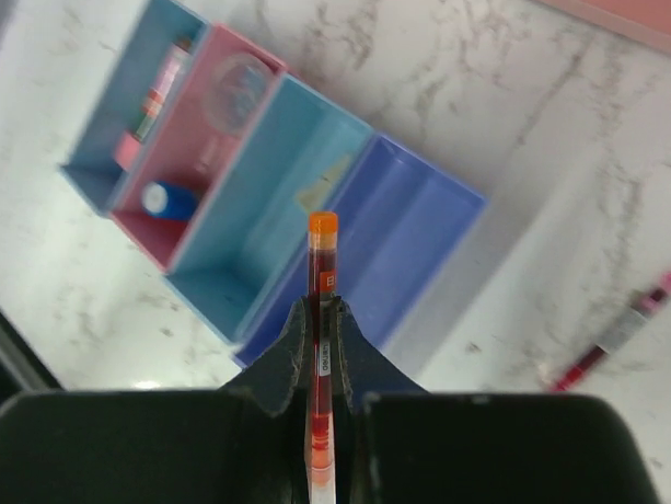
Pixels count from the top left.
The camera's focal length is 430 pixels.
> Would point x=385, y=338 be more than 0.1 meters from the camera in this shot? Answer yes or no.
Yes
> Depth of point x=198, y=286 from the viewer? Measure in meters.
0.31 meters
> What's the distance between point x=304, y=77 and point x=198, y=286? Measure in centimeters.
19 centimeters
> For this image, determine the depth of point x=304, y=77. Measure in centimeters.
35 centimeters
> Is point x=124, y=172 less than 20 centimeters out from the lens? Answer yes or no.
No
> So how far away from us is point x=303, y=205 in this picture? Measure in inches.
13 inches
